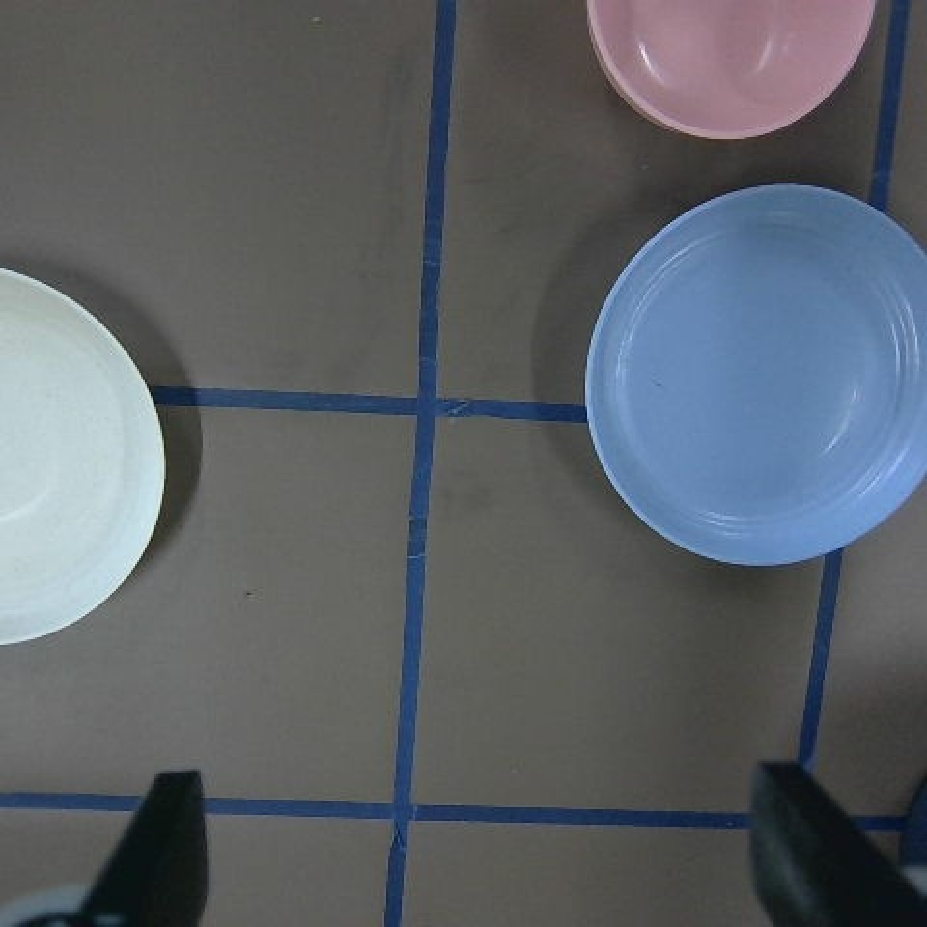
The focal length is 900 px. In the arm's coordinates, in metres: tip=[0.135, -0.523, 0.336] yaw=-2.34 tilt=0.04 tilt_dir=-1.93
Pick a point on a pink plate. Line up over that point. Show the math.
Pink plate: pixel (713, 68)
Where the gripper would land: (407, 509)
Offset right in the picture ≈ 0.161 m
Offset up in the picture ≈ 0.227 m
Picture right, in the arm's axes = (cos(yaw), sin(yaw)) = (cos(-2.34), sin(-2.34)) = (-0.696, -0.718)
Picture up, in the arm's axes = (-sin(yaw), cos(yaw)) = (0.718, -0.696)
Move = offset right × picture right + offset up × picture up = 0.161 × (-0.696, -0.718) + 0.227 × (0.718, -0.696) = (0.051, -0.274) m
New position = tip + move = (0.135, -0.523) + (0.051, -0.274) = (0.186, -0.797) m
Distance to move = √(0.051² + (-0.274)²) = 0.279 m
Lined up before moving (within 0.02 m)? 0.279 ≥ 0.02, so no
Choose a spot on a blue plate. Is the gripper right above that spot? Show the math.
Blue plate: pixel (773, 367)
Where the gripper would land: (407, 509)
Offset right in the picture ≈ 0.201 m
Offset up in the picture ≈ 0.074 m
Picture right, in the arm's axes = (cos(yaw), sin(yaw)) = (cos(-2.34), sin(-2.34)) = (-0.696, -0.718)
Picture up, in the arm's axes = (-sin(yaw), cos(yaw)) = (0.718, -0.696)
Move = offset right × picture right + offset up × picture up = 0.201 × (-0.696, -0.718) + 0.074 × (0.718, -0.696) = (-0.087, -0.196) m
New position = tip + move = (0.135, -0.523) + (-0.087, -0.196) = (0.048, -0.719) m
Distance to move = √((-0.087)² + (-0.196)²) = 0.214 m
Lined up (within 0.02 m)? 0.214 ≥ 0.02, so no
